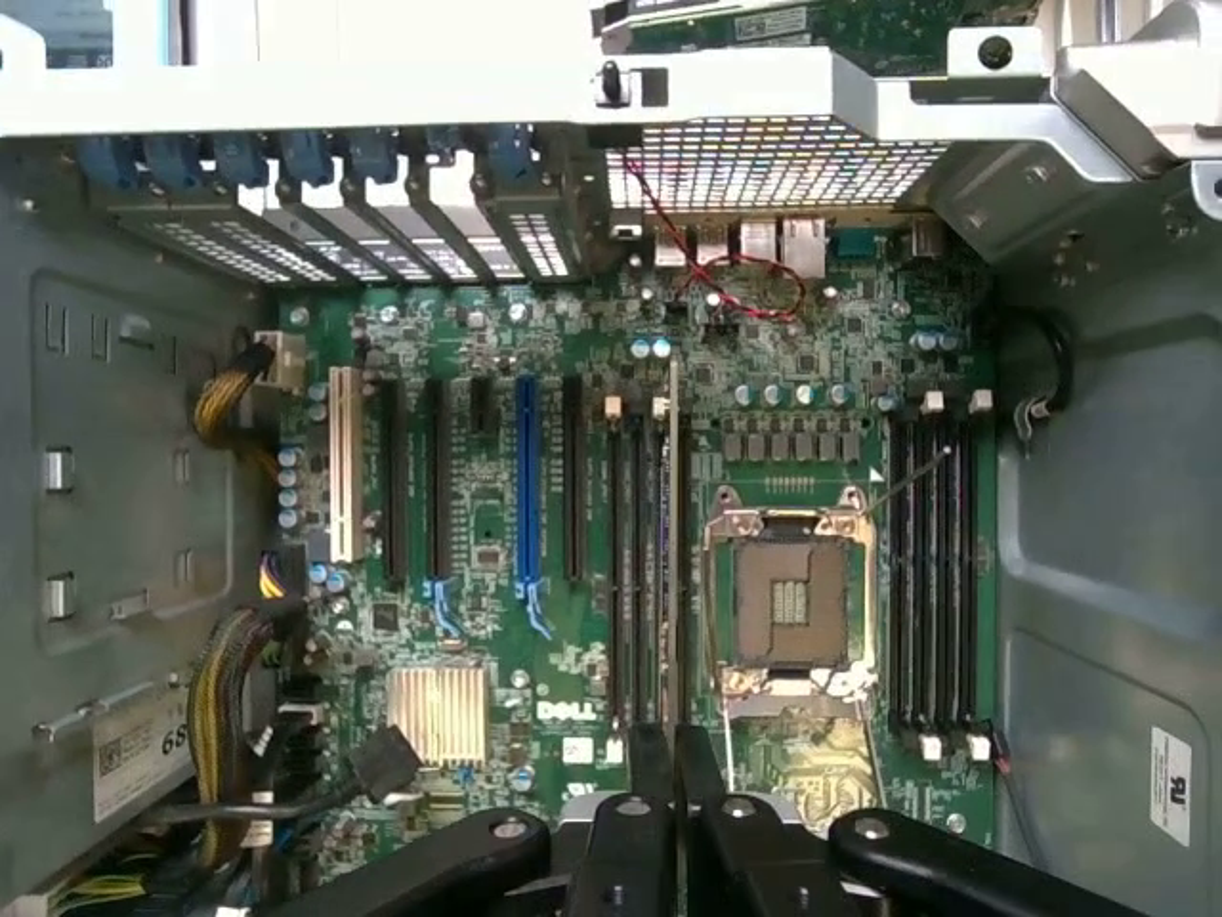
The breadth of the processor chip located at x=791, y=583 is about 4.9 centimetres.
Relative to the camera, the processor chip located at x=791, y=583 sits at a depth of 33.4 centimetres.
